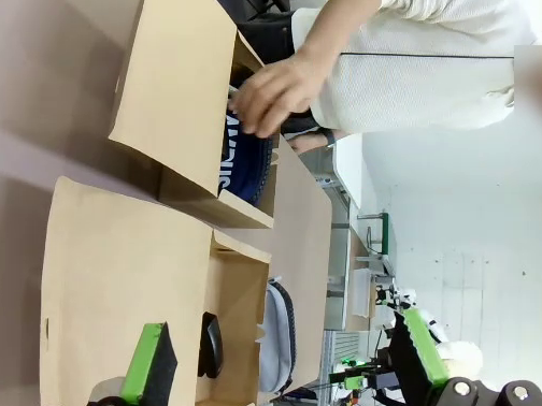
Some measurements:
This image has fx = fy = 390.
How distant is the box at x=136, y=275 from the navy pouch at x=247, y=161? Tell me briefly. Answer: About 292 mm apart.
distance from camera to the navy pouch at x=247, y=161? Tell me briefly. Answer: Estimated at 578 mm.
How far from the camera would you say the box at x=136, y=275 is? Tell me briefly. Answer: Looks like 328 mm.
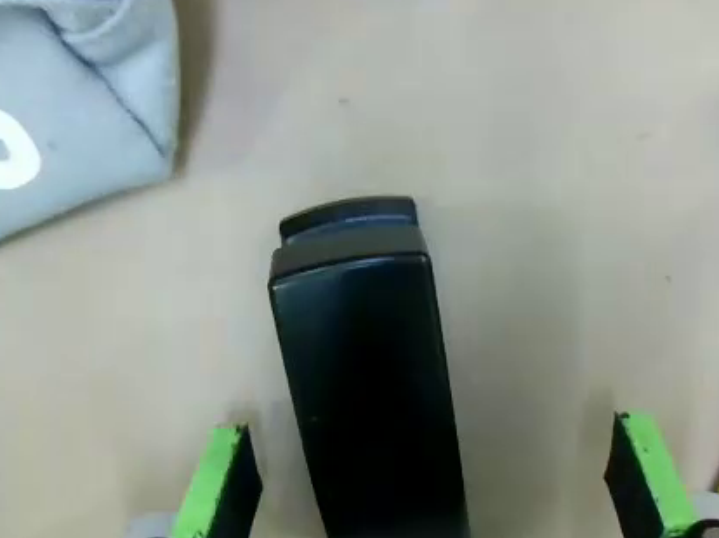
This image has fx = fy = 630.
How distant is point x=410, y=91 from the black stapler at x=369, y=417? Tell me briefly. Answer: About 80 mm apart.
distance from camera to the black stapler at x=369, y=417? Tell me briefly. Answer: Estimated at 111 mm.
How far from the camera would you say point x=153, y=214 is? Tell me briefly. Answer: Looks like 152 mm.
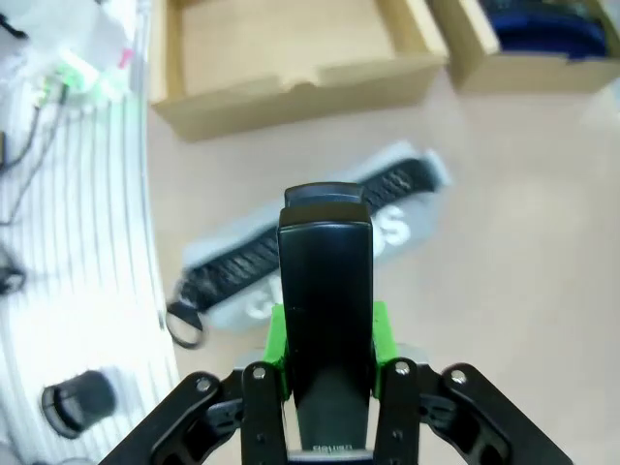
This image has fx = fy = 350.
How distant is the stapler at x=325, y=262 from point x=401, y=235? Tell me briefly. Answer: About 192 mm apart.
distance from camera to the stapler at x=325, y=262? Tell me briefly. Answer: Estimated at 111 mm.
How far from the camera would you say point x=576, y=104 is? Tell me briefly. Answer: Looks like 322 mm.
